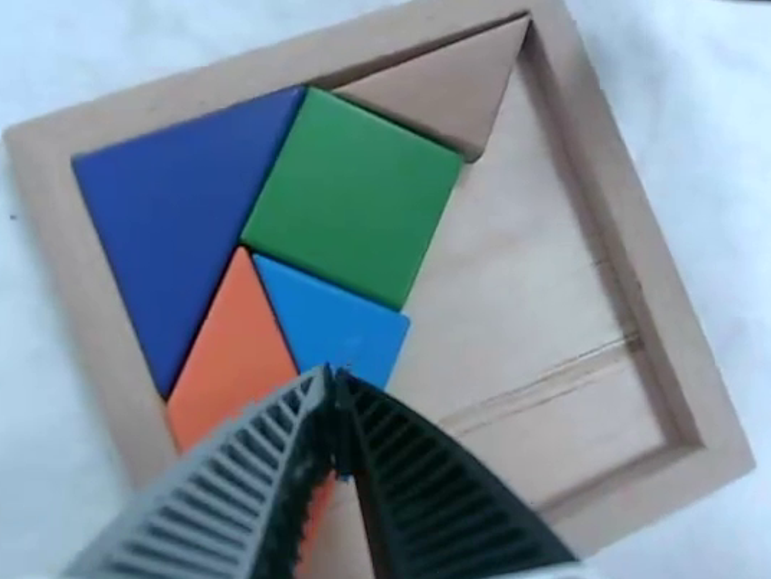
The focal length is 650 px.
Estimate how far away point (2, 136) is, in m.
0.13
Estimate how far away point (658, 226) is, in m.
0.15
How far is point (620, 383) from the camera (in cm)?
14.8
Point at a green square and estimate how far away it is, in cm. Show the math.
Position in the image: (356, 195)
Opposite edges: (275, 164), (433, 231)
Span in the image = sqrt((433 - 275)^2 + (231 - 164)^2) = 172 px
Real span: about 3.6 cm
Depth = focal length * real span / span in the image = 650 * 3.6 / 172 = 13.6 cm
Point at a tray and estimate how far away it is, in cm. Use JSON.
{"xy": [282, 59], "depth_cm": 14.1}
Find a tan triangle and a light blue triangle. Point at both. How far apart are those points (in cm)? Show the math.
Tan triangle: at (443, 79), depth: about 14.4 cm
Light blue triangle: at (332, 320), depth: about 13.5 cm
Difference in the image plane: about 5.8 cm
Depth difference = 14.4 - 13.5 = 0.9 cm
Distance = sqrt(difference in the image plane^2 + depth difference^2) = sqrt(5.8^2 + 0.9^2) = 5.9 cm
